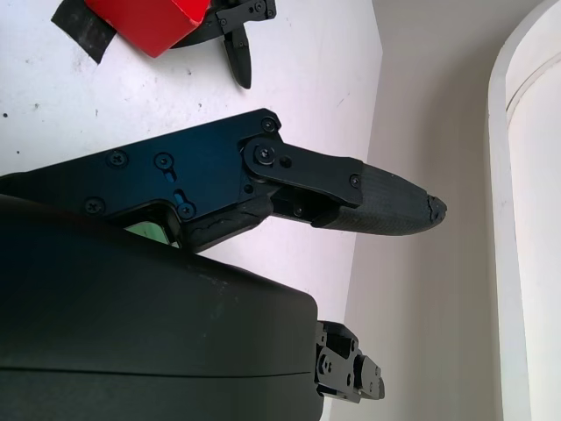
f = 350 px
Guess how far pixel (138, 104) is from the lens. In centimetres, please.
It's 22.9 centimetres away.
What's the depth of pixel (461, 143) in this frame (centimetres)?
81.4 centimetres or so.
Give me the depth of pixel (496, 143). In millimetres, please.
I'd estimate 734 millimetres.
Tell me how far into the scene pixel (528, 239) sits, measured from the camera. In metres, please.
Pixel (528, 239) sits about 0.746 metres away.
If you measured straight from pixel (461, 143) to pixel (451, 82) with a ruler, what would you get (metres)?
It's about 0.187 metres.
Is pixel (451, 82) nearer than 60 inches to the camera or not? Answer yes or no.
Yes
